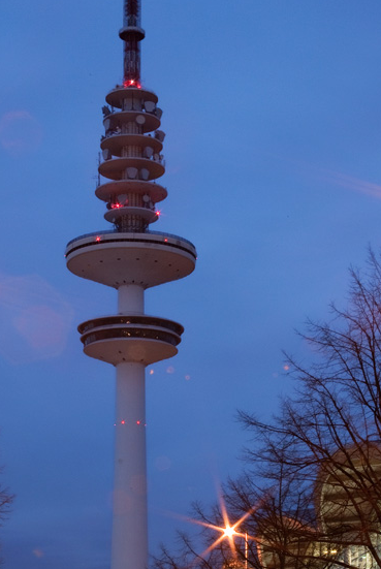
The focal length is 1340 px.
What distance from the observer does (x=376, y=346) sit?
98.1 ft

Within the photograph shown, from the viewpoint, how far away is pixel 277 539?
35.5 m

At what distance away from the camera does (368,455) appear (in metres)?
30.5

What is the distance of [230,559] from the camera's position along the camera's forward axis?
46.6 meters

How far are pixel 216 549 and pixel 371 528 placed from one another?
68.4 ft

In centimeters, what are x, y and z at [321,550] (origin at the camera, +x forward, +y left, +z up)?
(3548, -352, -715)

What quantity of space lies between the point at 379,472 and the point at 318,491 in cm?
302

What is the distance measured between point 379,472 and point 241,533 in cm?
1180

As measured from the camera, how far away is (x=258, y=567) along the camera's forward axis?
39.5 metres

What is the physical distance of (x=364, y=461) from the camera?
29.7m

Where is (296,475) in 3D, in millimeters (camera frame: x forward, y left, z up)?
(29955, -2401, -4312)

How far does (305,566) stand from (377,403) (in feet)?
27.3

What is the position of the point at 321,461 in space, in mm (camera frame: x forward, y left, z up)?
(28847, -2852, -3837)

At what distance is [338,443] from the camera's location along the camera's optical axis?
2958 centimetres

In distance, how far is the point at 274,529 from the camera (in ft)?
118

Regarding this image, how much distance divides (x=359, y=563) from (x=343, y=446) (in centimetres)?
3542

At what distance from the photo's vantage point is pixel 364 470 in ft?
101
